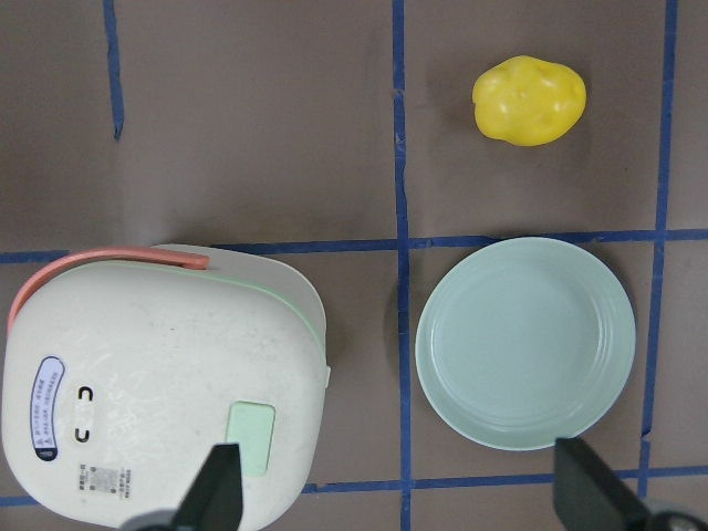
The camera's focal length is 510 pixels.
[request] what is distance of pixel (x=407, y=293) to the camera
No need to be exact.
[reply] It's roughly 47 centimeters from the lens.
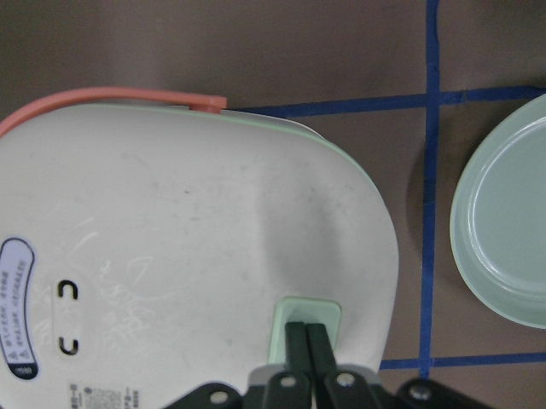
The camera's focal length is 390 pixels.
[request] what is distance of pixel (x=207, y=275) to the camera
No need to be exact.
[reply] It's roughly 15 centimeters from the lens.
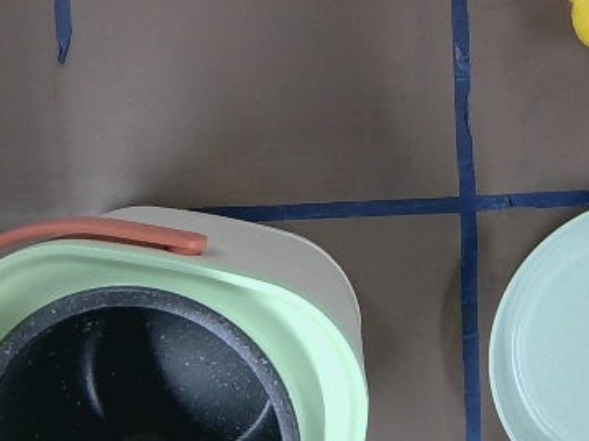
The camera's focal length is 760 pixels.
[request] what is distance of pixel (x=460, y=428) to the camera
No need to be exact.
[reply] It's roughly 49 centimeters from the lens.
